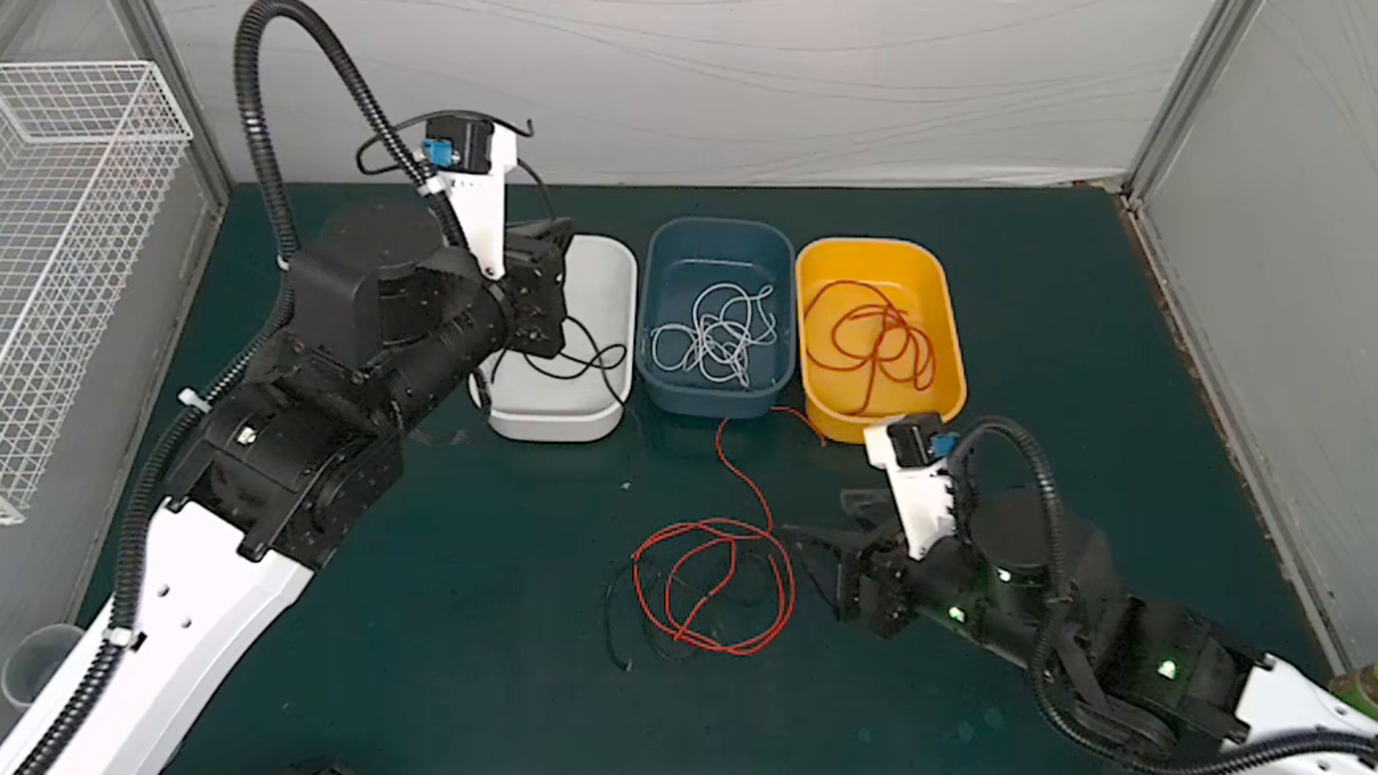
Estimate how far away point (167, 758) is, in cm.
42.9
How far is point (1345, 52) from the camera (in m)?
0.917
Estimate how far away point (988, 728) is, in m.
0.827
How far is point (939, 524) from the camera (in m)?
0.654
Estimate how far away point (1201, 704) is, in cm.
53.0
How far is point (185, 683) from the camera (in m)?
0.411
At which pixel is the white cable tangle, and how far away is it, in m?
(726, 318), 1.067 m
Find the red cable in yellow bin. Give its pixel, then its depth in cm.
(849, 323), 110.0 cm
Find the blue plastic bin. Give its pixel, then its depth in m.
(716, 320), 1.062 m
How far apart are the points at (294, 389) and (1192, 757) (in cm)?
52.1
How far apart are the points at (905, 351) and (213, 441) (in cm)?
79.1
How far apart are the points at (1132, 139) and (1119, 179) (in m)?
0.066
